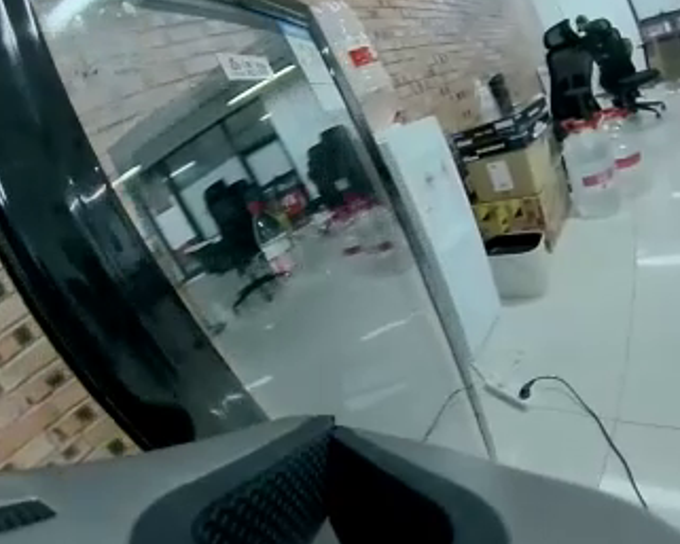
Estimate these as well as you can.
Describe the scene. This is an indoor, office-like space with a shiny pale tiled floor and brick-patterned walls. A large reflective panel stands on the left, while stacked boxes, large clear bottles and black office chairs are on the right. A dark cable lies on the floor in front.
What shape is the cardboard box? Rectangular, box-shaped
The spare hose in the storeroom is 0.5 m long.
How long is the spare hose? 0.5 m
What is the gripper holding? Nothing
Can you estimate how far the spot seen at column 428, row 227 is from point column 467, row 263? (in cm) 24.7 centimetres
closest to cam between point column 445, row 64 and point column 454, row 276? point column 454, row 276
